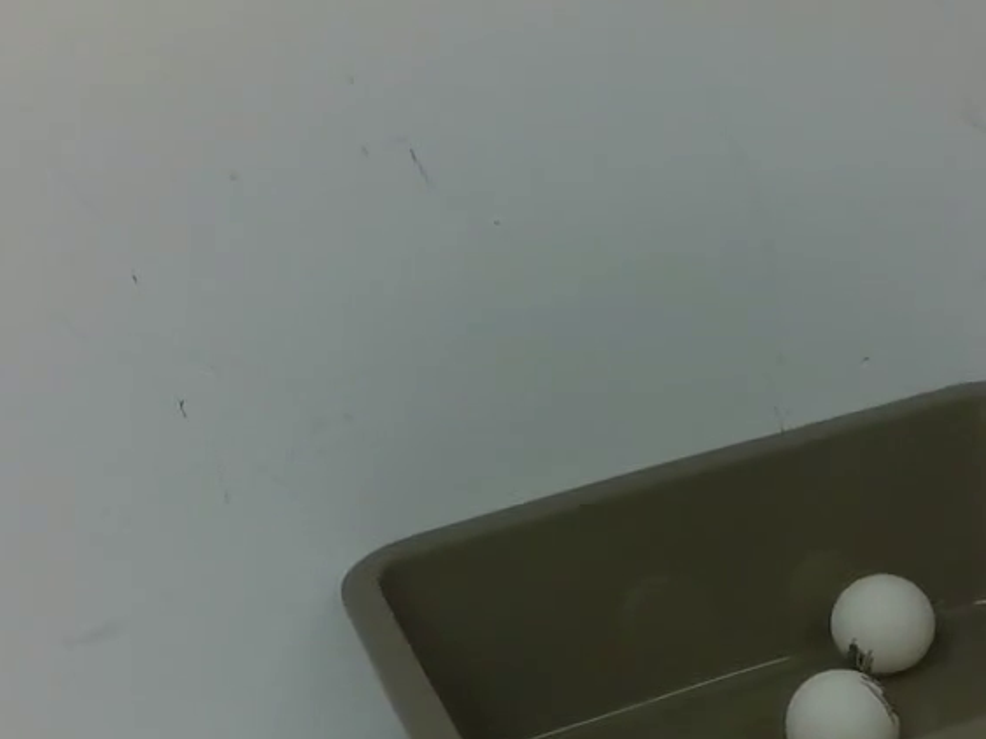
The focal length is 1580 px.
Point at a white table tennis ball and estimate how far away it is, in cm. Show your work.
Position in the image: (841, 724)
Endpoints: (787, 736), (883, 697)
Apparent span = sqrt((883 - 787)^2 + (736 - 697)^2) = 104 px
Physical span: about 3.6 cm
Distance = focal length * physical span / apparent span = 1580 * 3.6 / 104 = 54.7 cm
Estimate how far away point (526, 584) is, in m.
0.599
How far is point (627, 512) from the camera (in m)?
0.602
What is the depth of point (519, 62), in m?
0.541
